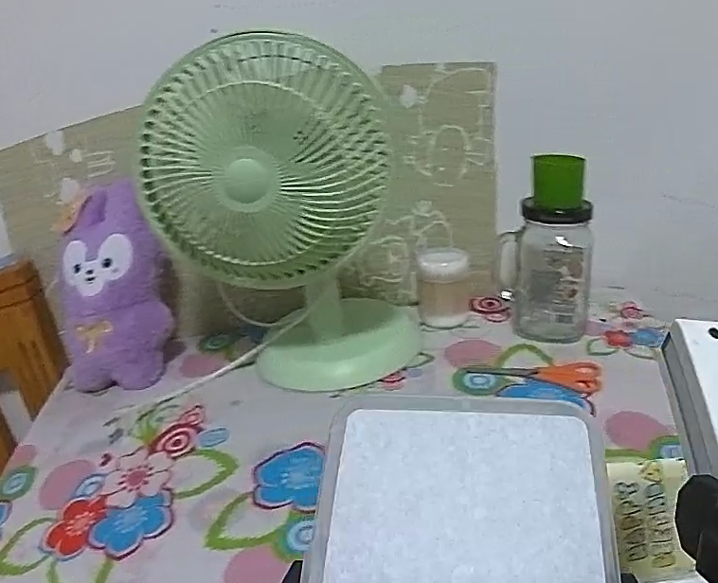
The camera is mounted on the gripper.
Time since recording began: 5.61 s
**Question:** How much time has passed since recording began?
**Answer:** 5.61 s

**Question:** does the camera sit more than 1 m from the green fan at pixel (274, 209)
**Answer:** nope

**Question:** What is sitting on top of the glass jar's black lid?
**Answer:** A green cup-like object

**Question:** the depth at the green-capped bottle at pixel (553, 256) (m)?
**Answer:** roughly 0.544 m

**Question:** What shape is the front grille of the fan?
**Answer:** Round

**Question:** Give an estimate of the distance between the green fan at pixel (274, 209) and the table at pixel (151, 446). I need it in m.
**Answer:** roughly 0.237 m

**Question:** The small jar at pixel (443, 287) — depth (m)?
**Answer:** roughly 0.616 m

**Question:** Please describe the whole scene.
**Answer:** A table with a colourful flowery cloth stands against a pale wall. On it are a fan, a purple plush toy, a glass jar with a handle, a small container, and a pair of scissors. A clear-edged container with a whitish surface is at the front.

